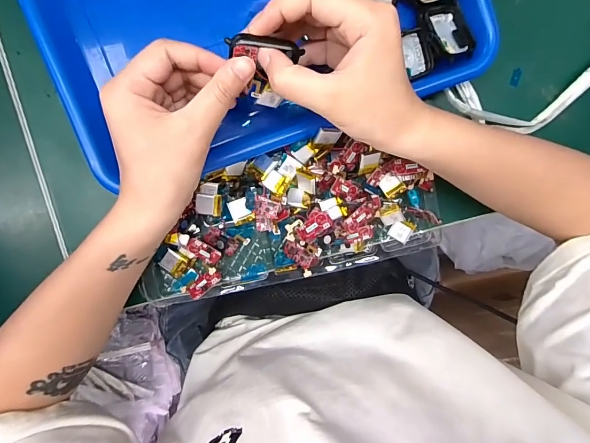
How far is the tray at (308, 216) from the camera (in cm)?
31.1
